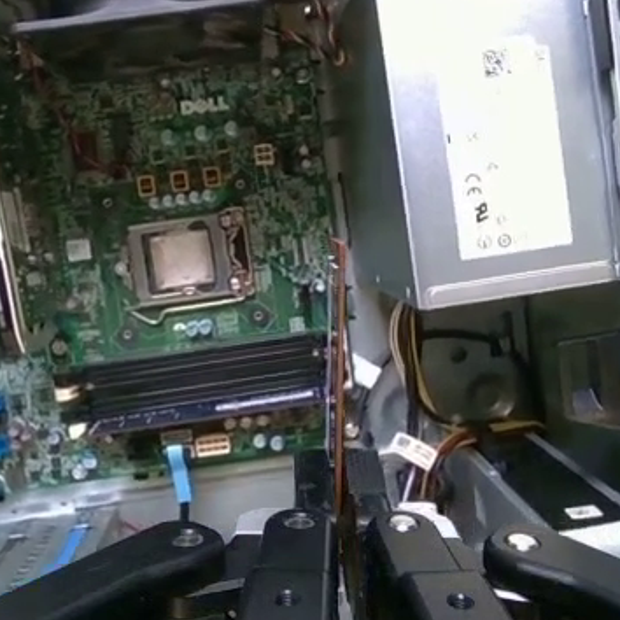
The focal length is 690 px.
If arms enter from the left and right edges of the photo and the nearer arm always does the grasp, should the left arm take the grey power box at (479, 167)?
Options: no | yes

no

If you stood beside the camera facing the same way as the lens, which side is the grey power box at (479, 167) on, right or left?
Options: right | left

right

